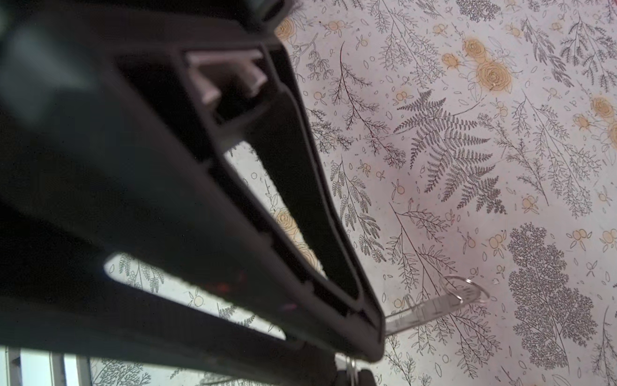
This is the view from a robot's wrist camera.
How far is it from the spot @ (433, 310) over to the surface at (318, 61) (inches)? Format: JSON
Answer:
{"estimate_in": 11.1}
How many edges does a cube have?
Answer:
Twelve edges
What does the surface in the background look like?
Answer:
It is a pale surface printed with grey ferns and leafy sprigs and small yellow-orange flowers.
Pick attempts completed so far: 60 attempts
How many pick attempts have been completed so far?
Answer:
60 attempts have been completed so far.
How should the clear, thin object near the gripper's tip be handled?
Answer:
Hold it gently and avoid bending it, since it looks thin and might snap.
Answer this for the image: the surface at (318, 61) closer to the camera than the surface at (5, 367)? Format: JSON
Answer:
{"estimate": false}
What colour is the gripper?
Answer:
Mostly black
